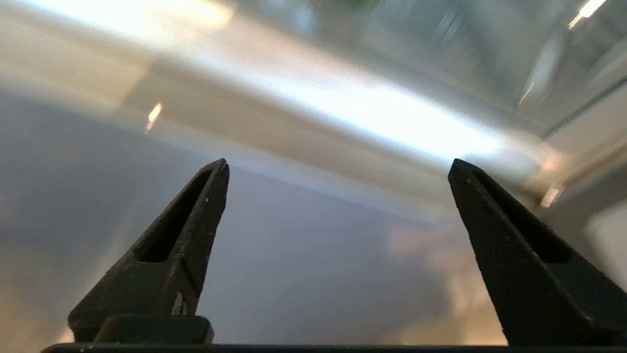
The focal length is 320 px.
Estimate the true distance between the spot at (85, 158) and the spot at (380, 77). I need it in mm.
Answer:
It comes to 231 mm.
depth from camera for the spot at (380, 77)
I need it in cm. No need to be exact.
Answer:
The depth is 26 cm.
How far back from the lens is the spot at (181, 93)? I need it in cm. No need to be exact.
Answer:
Close to 23 cm.
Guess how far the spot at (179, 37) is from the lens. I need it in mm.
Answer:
Its depth is about 227 mm.
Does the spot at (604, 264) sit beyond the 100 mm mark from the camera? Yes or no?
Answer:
yes
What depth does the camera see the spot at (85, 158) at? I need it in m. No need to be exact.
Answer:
The spot at (85, 158) sits about 0.23 m away.
